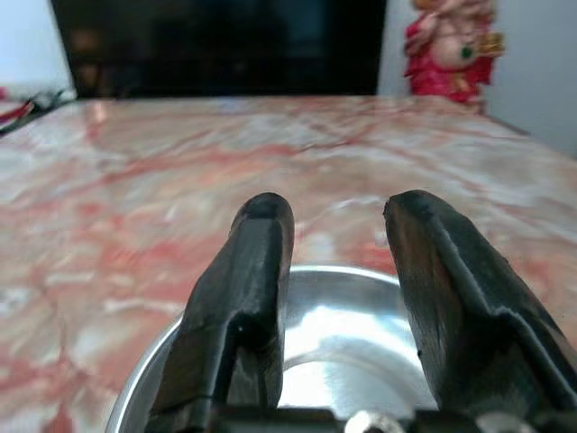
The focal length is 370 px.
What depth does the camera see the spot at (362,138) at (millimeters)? 554 mm.
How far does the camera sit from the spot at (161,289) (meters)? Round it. 0.26 m.
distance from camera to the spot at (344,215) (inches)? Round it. 14 in.
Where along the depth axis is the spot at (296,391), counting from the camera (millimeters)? 191 mm.
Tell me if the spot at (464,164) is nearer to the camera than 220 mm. No.
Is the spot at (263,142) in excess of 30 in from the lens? No.
